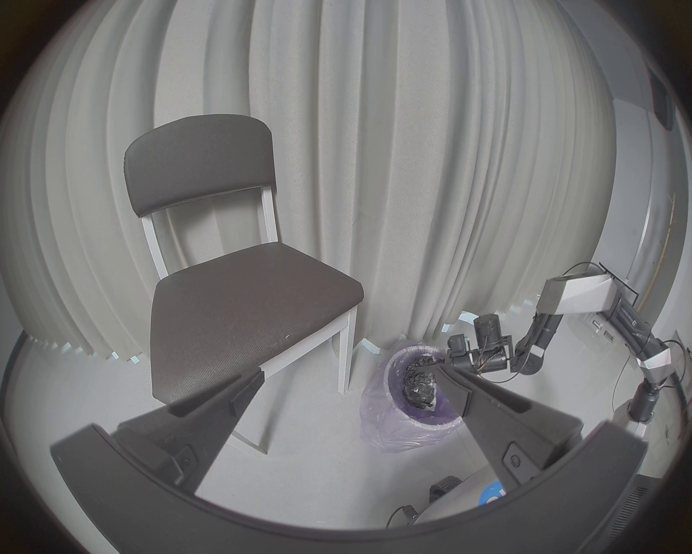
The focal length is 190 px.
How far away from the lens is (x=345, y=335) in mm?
422

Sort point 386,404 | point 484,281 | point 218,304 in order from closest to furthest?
point 218,304 < point 386,404 < point 484,281

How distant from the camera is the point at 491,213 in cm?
56.2

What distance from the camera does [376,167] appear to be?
0.41 meters

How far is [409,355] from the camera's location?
1.560 ft

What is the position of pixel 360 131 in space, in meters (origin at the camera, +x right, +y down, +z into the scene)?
(0.034, -0.303, 0.324)

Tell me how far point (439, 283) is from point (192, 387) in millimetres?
677

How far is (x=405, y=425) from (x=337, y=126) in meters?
0.66

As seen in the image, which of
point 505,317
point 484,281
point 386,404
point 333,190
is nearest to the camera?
point 386,404

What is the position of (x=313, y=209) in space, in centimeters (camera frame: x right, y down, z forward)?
(-8.5, -18.6, 48.8)

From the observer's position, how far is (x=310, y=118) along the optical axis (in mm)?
359

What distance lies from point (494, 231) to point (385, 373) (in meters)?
0.69

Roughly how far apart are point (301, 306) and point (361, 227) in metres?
0.26

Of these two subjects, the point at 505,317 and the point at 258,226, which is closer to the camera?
the point at 258,226

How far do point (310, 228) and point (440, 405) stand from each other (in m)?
0.60

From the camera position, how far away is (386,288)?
620 mm

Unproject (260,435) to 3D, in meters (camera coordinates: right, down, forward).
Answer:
(-0.255, 0.476, 0.431)

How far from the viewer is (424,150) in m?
0.39

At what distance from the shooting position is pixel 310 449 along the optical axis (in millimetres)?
417

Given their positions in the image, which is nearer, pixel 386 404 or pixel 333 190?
pixel 386 404

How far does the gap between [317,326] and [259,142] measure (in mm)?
481

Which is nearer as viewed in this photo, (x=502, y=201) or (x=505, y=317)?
(x=502, y=201)

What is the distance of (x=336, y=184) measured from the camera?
1.377ft
